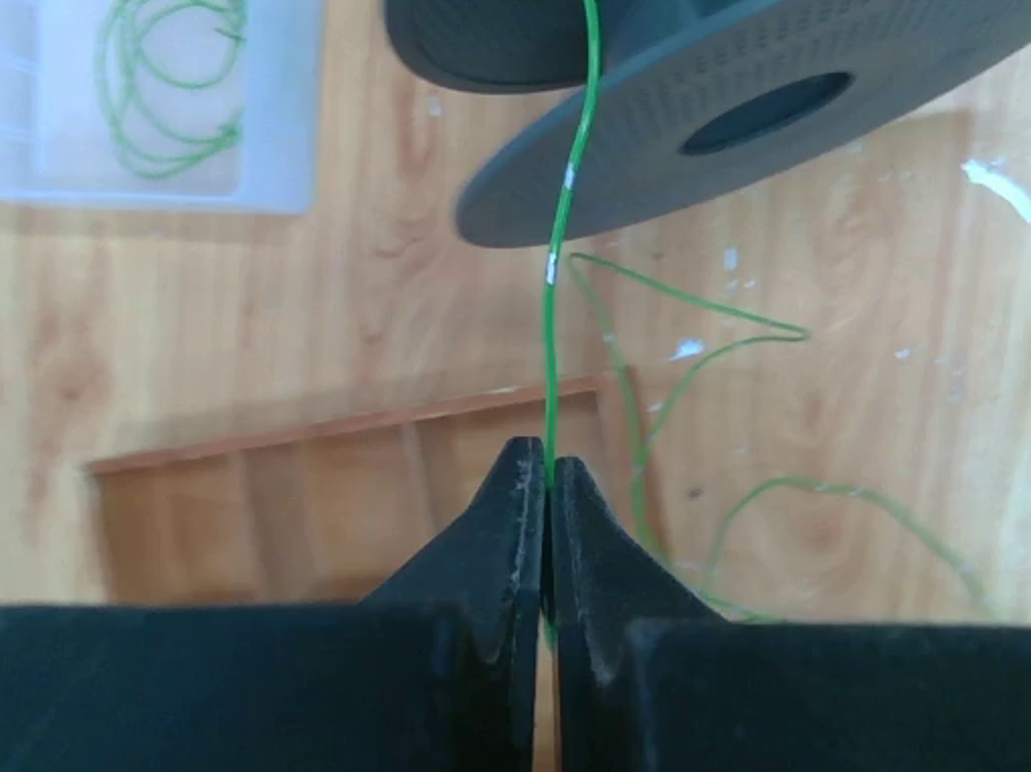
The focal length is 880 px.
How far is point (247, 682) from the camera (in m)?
0.033
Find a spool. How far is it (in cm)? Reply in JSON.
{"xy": [791, 29], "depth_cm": 18.5}
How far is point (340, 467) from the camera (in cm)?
41.7
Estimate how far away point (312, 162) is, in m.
0.415
